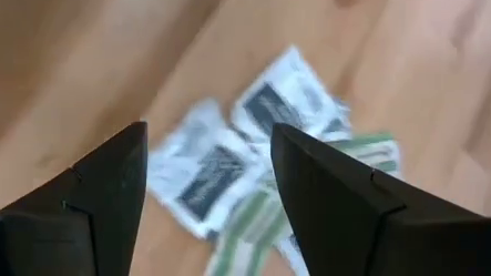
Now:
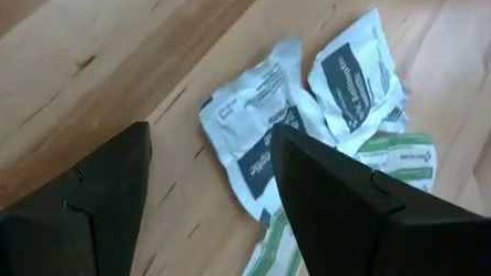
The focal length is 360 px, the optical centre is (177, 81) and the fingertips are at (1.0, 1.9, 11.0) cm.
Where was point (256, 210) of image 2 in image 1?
[203, 231]
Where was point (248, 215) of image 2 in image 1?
[195, 237]
